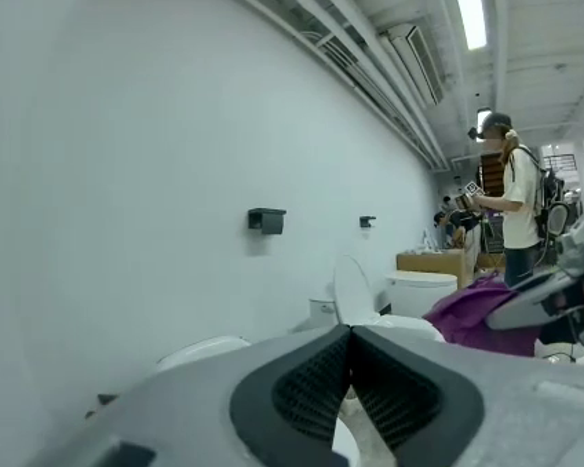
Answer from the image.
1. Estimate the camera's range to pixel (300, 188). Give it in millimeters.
1386 mm
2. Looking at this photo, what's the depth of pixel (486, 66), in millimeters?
1348 mm
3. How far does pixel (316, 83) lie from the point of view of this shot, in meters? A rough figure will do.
1.50 m
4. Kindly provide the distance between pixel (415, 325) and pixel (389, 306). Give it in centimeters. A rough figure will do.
118 cm
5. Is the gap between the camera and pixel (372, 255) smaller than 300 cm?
Yes
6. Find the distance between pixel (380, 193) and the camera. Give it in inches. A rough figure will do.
87 in
